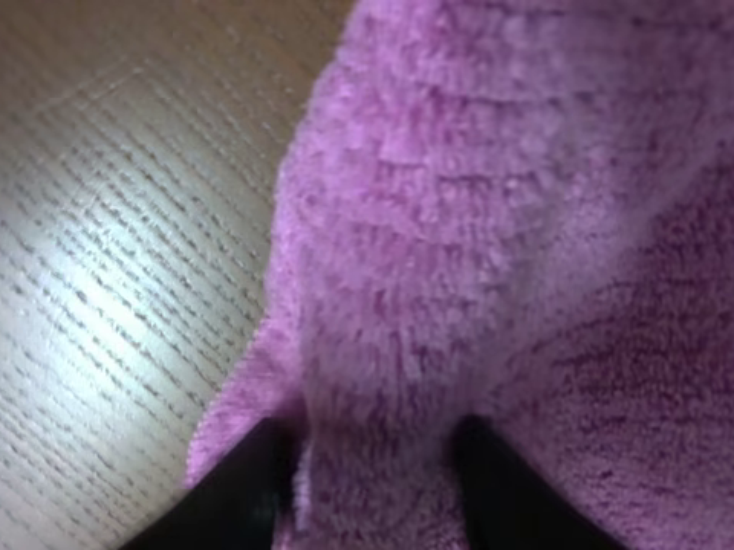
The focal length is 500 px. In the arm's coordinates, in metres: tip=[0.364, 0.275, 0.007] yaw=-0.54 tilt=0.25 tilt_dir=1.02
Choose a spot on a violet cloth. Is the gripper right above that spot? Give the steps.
Violet cloth: at (563, 260)
Spot straight below the gripper: (362, 454)
Gap right in the picture ~ 0.038 m
Gap up in the picture ~ 0.037 m
Picture right, in the arm's axes = (cos(yaw), sin(yaw)) = (cos(-0.54), sin(-0.54)) = (0.858, -0.514)
Picture up, in the arm's axes = (-sin(yaw), cos(yaw)) = (0.514, 0.858)
Move = gap right * picture right + gap up * picture up = 0.038 * (0.858, -0.514) + 0.037 * (0.514, 0.858) = (0.052, 0.012) m
Target = tip + move = (0.364, 0.275) + (0.052, 0.012) = (0.416, 0.287) m
Distance to move = sqrt(0.052**2 + 0.012**2) = 0.053 m
Lined up (within 0.02 m)? 0.053 >= 0.02, so no
